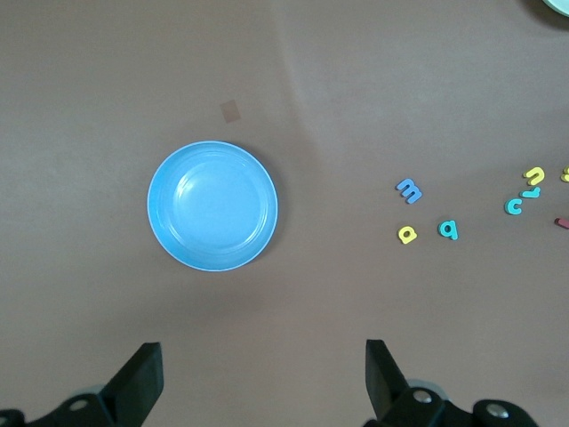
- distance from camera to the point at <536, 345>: 0.569 m
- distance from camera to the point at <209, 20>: 0.499 m
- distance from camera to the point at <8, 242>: 0.558 m
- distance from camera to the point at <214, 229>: 0.543 m
